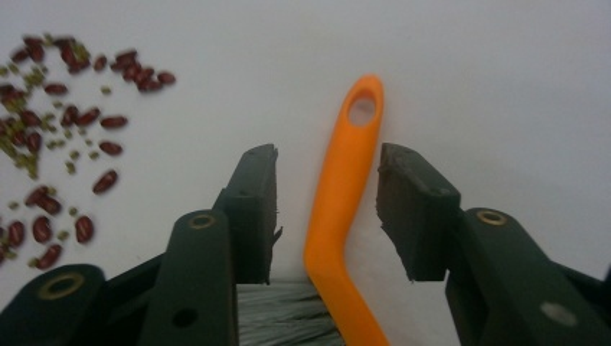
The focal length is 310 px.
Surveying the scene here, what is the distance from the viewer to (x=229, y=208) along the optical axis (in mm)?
76

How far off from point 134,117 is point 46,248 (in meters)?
0.091

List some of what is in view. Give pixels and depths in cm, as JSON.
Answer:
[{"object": "brush", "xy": [339, 201], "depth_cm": 15.5}]

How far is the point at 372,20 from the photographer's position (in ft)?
0.698

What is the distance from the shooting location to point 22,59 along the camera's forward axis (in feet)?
0.758

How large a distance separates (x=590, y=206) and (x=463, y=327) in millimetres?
142

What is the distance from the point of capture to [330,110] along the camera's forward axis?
190 mm

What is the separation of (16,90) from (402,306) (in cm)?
28.8

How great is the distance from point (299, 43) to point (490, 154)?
13.8 centimetres

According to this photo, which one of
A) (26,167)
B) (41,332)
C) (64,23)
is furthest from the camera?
(64,23)

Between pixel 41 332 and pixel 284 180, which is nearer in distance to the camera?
pixel 41 332

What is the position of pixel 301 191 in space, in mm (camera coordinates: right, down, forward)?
(-1, 9, 174)

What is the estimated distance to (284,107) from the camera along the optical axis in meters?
0.194

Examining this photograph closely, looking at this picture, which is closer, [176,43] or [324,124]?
[324,124]

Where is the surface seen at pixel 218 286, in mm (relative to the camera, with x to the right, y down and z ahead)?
(-15, 20, 56)

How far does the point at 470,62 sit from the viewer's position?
19.3 cm

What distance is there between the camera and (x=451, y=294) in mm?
73

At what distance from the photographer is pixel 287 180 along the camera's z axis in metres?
0.177
